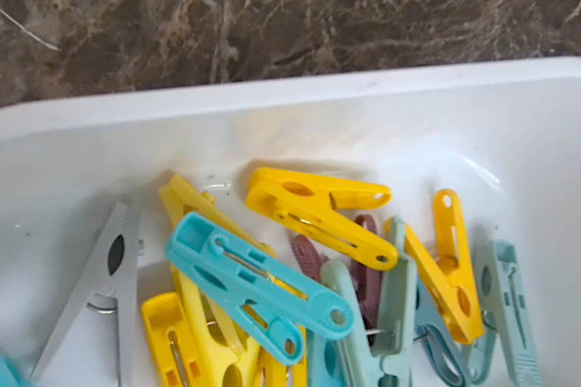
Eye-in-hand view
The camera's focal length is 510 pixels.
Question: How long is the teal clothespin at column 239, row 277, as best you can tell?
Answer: It's 5.2 cm long.

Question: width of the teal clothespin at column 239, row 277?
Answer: Close to 2.2 cm.

